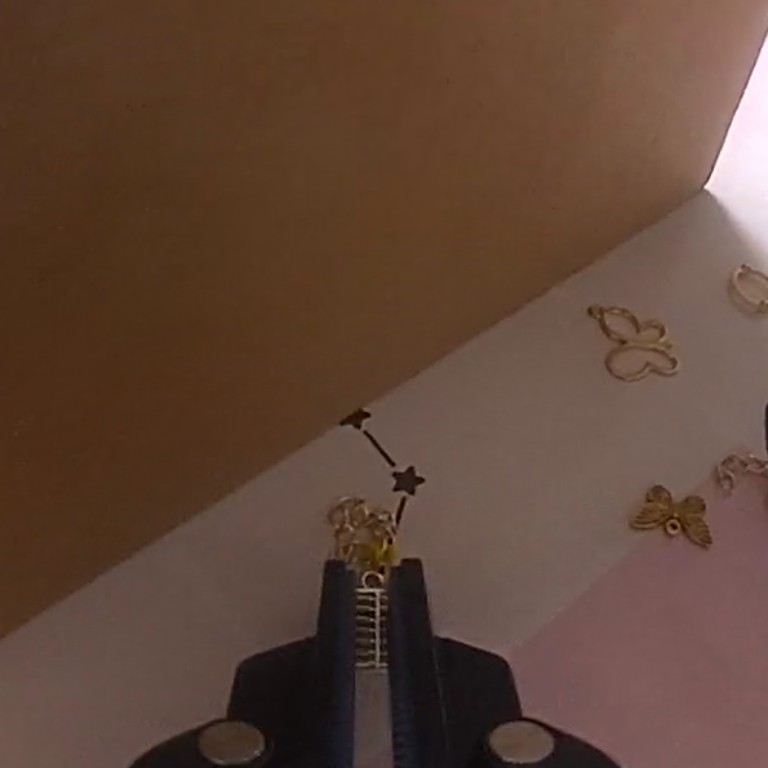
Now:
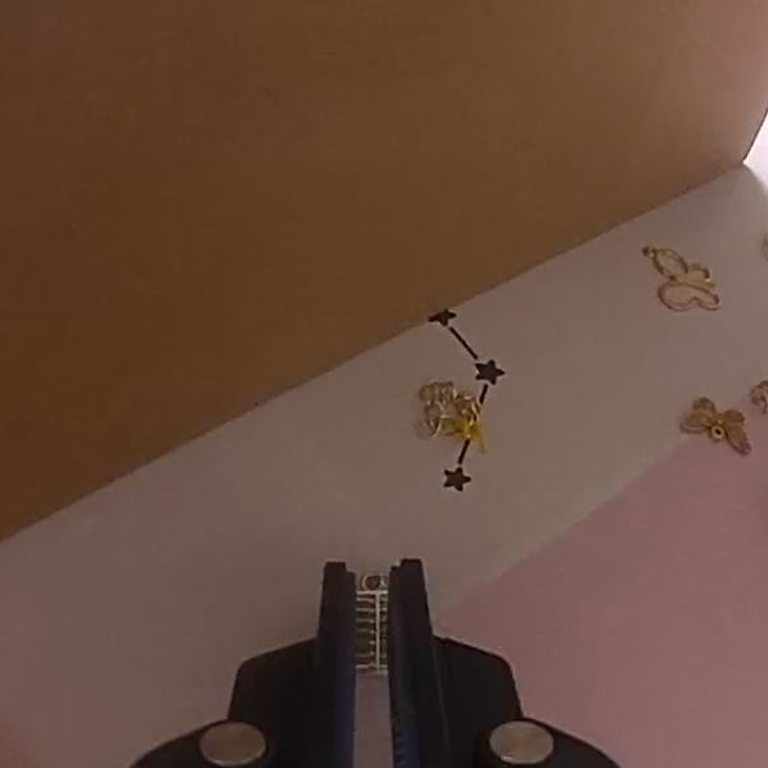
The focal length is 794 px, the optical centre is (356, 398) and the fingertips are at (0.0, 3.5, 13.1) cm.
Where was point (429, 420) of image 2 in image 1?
[340, 546]
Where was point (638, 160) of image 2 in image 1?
[586, 198]
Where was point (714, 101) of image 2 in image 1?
[671, 120]
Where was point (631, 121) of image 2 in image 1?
[579, 153]
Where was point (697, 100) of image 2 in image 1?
[652, 121]
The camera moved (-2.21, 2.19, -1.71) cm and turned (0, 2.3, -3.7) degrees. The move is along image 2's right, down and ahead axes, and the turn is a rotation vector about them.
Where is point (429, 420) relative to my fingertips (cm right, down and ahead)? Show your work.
In image 1: (340, 546)
Lens distortion: small
With the camera's turn undone = (340, 546) rotated by (0, -2.3, 3.7) degrees = (299, 544)
Disparity in x = 299 − 429 = -130 px
Pixels from centre = 299 − 356 = -57 px
Depth = (focal length × move right − pixels from centre × move ahead) ÷ disparity = (794 × (-2.21) − (-57) × (-1.71)) ÷ (-130) = (-1754.74 − 97.47) ÷ (-130) = -1852.21 ÷ (-130) = 14.2 cm
Right of the camera = (x − centre x) × depth ÷ focal length = (429 − 356) × 14.2 ÷ 794 = 1.3 cm
Down from the camera = (y − centre y) × depth ÷ focal length = (420 − 398) × 14.2 ÷ 794 = 0.4 cm
Offset = (right, down, depth) − fingertips = (1.3, 0.4, 14.2) − (0.0, 3.5, 13.1) = (1.3, -3.1, 1.1) cm
If I closed now, would that point be between the fingertips? no
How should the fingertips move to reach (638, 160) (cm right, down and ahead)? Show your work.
In image 1: (586, 198)
Lens distortion: too large to triangulate
Estimated depth ≈ 16.0 cm
Right of the camera ≈ 6.1 cm
Down from the camera ≈ -5.2 cm
Offset = (right, down, depth) − fingertips = (6.1, -5.2, 16.0) − (0.0, 3.5, 13.1) = (6.1, -8.7, 2.9) cm
If I closed now, would that point be between the fingertips? no
